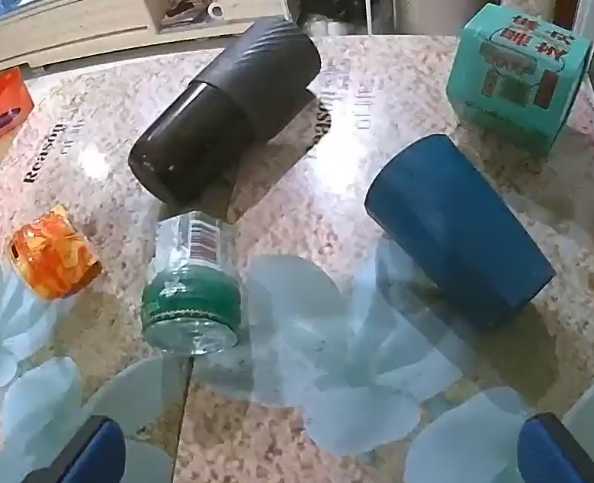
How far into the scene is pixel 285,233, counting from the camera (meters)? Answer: 0.354 meters
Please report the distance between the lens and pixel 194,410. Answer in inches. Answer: 11.5 inches
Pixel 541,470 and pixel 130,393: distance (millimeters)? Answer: 285 millimeters
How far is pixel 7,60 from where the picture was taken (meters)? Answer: 2.013 meters
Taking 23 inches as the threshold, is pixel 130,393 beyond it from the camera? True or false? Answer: False
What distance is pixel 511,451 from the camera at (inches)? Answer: 9.5 inches
